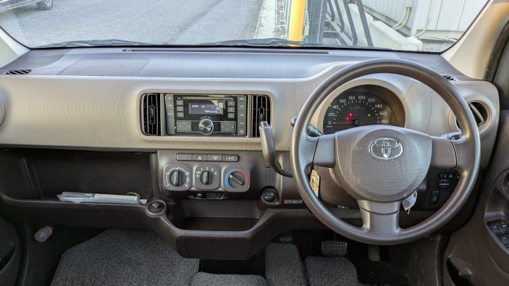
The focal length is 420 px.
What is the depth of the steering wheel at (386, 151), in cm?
84.9
